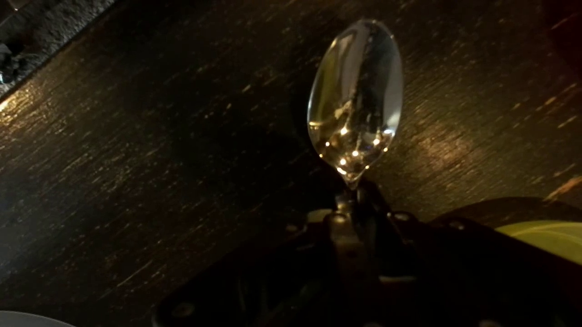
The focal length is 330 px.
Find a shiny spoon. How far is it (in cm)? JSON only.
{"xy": [356, 102], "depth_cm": 14.9}
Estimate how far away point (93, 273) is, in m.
0.179
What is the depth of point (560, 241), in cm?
18.9
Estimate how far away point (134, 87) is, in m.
0.152
